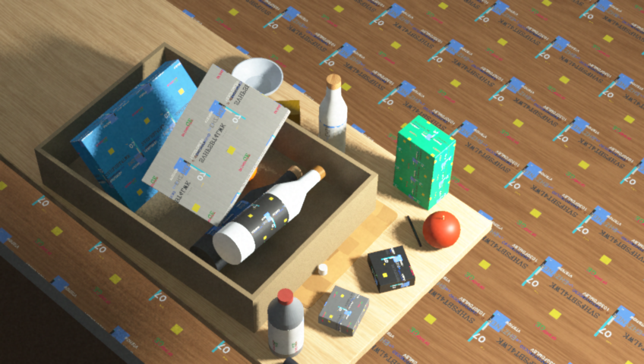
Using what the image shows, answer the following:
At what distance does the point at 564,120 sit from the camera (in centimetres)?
424.2

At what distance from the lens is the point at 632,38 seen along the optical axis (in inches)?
176.02

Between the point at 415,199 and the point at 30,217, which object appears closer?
the point at 415,199

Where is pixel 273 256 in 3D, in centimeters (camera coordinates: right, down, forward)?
(-10.0, 15.5, 275.3)

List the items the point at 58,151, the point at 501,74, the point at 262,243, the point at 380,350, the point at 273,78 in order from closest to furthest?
the point at 262,243 < the point at 58,151 < the point at 273,78 < the point at 380,350 < the point at 501,74

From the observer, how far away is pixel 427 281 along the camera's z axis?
8.940 feet

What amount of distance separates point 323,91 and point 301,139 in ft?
4.88

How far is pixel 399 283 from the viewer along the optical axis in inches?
106.17

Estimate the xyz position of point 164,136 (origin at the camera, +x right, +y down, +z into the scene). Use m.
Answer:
(-0.336, -0.096, 2.823)

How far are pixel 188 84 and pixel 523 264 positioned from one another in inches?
56.30

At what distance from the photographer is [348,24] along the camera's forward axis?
449.2 cm

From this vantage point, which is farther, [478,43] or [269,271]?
[478,43]

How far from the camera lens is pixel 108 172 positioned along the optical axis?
2.74 m

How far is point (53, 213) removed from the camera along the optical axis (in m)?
3.98

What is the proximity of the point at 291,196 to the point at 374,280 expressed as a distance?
0.24 metres

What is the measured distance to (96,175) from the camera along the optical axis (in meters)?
2.77

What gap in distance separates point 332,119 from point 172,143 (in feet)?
1.18
